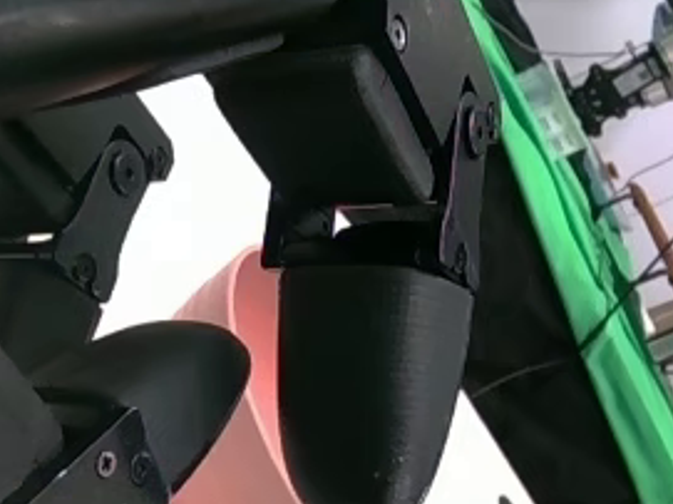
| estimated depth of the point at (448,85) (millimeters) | 138 |
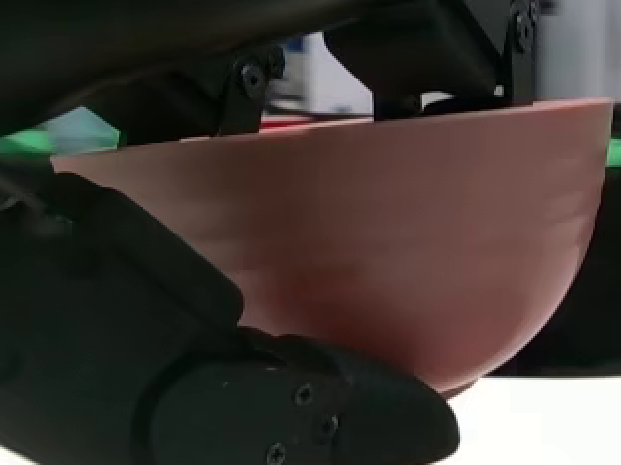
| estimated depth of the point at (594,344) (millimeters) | 785 |
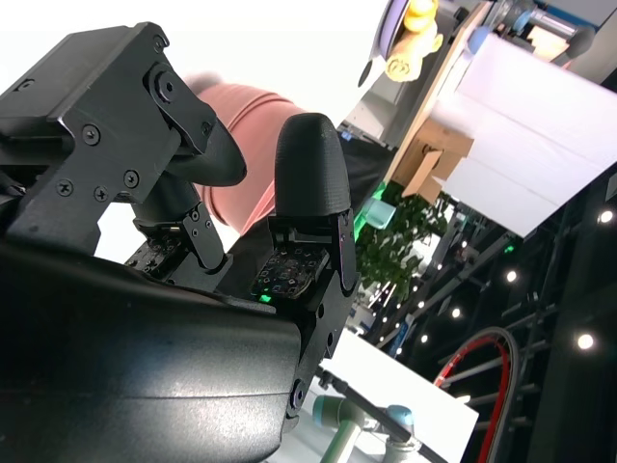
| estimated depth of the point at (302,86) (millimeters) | 511 |
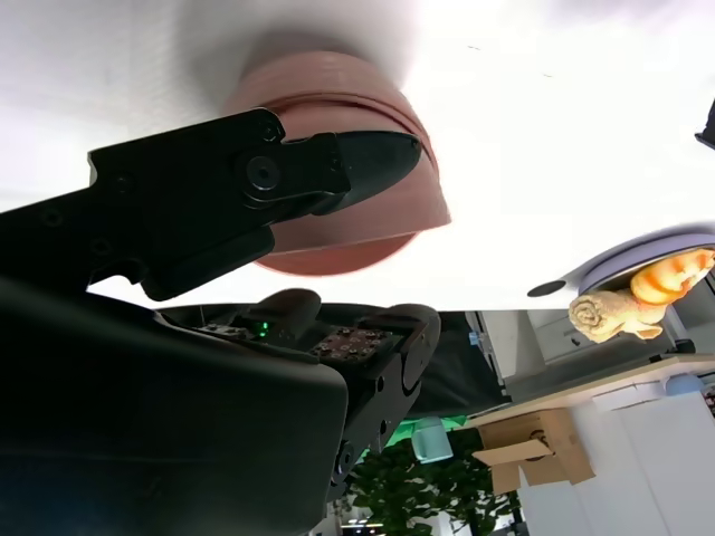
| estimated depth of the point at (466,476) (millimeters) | 3313 |
